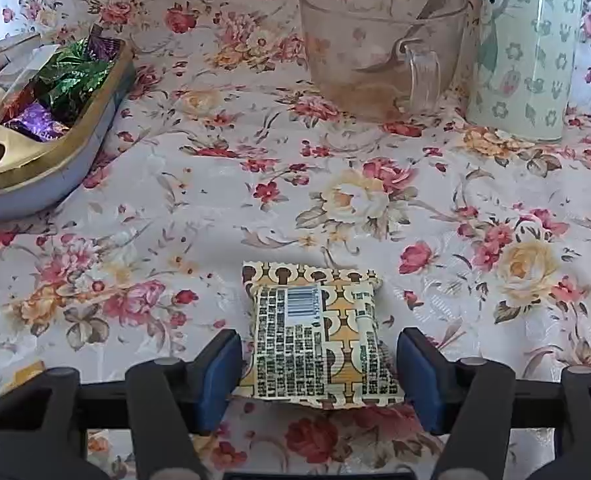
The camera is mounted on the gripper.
Guess how far the spot at pixel (482, 62) is from the lens.
Answer:
10.6 inches
Guess how far the spot at pixel (56, 411) is from the lens.
Answer:
2.9 inches
Guess how far the spot at pixel (43, 158) is from the lens.
Answer:
8.5 inches
Guess how far the spot at pixel (76, 349) is from the lens.
Answer:
6.9 inches
Guess how far the spot at pixel (307, 212) is from the lens.
Answer:
8.8 inches
